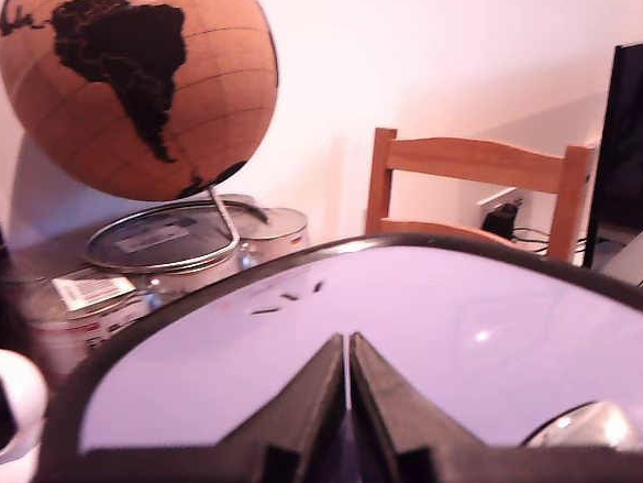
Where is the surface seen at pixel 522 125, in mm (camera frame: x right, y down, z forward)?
(518, -298, 1278)

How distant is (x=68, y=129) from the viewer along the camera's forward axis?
39.3 centimetres

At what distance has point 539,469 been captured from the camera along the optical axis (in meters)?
0.054

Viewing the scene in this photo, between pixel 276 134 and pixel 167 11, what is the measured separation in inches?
15.83

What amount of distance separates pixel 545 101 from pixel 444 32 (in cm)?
52.2

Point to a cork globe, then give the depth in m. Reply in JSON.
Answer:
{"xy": [135, 75], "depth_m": 0.366}

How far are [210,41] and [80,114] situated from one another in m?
0.113

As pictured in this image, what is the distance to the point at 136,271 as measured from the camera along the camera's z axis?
449 millimetres

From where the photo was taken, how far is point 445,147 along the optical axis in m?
0.696

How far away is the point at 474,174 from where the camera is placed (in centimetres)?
67.4

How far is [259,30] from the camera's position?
1.432 feet

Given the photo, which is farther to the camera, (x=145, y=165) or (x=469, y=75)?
(x=469, y=75)

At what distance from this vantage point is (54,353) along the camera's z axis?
0.397 meters

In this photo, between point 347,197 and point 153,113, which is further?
point 347,197

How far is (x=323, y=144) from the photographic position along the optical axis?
828 mm

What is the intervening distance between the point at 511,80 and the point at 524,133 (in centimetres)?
17.4

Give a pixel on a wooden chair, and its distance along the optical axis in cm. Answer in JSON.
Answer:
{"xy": [478, 163], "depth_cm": 66.6}

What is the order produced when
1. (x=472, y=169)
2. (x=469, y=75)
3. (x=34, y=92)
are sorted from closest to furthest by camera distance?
(x=34, y=92)
(x=472, y=169)
(x=469, y=75)

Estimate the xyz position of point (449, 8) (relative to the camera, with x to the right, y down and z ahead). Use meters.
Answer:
(0.241, -0.442, 0.937)
